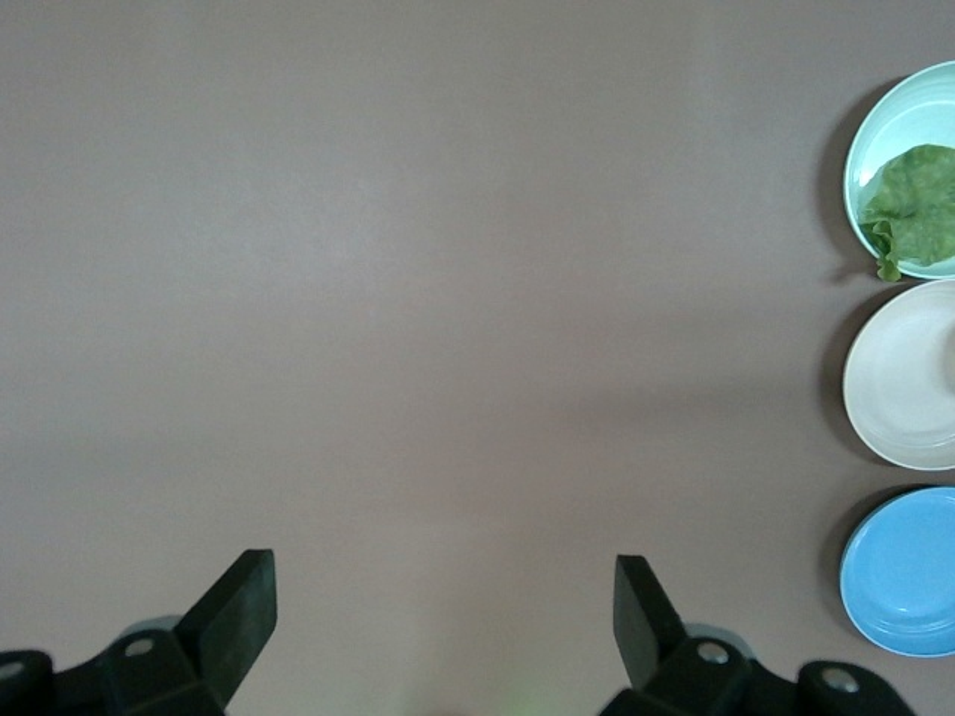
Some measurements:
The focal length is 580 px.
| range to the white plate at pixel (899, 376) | 0.58 metres |
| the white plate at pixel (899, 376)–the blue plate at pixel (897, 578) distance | 0.22 metres |
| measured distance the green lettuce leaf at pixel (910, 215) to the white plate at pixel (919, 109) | 0.10 metres |
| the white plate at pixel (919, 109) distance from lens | 0.55 metres |
